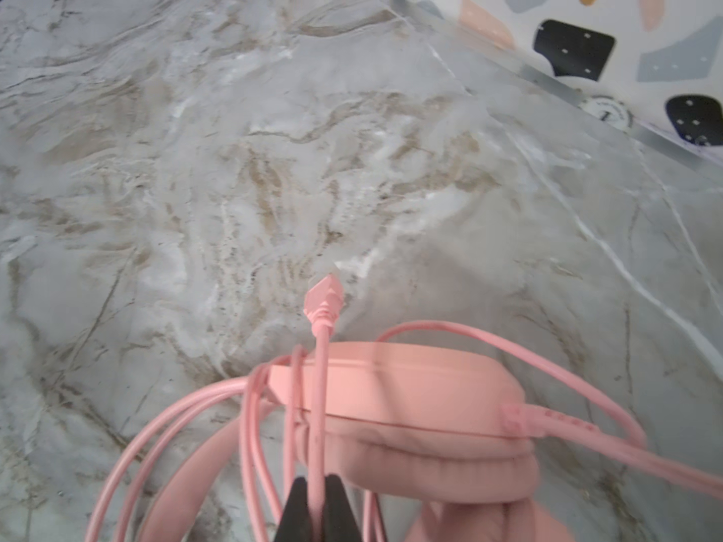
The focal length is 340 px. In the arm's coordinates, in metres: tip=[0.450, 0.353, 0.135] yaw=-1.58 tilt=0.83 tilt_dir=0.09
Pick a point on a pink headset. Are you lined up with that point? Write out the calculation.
Pink headset: at (373, 404)
Going straight down, the gripper lands at: (333, 462)
Offset right in the picture ≈ 0.018 m
Offset up in the picture ≈ 0.023 m
Picture right, in the arm's axes = (cos(yaw), sin(yaw)) = (cos(-1.58), sin(-1.58)) = (-0.009, -1.000)
Picture up, in the arm's axes = (-sin(yaw), cos(yaw)) = (1.000, -0.009)
Move = offset right · picture right + offset up · picture up = 0.018 · (-0.009, -1.000) + 0.023 · (1.000, -0.009) = (0.023, -0.018) m
Goal = tip + move = (0.450, 0.353) + (0.023, -0.018) = (0.473, 0.335) m
Length of the move = √(0.023² + (-0.018)²) = 0.029 m
Lined up (within 0.02 m)? 0.029 ≥ 0.02, so no
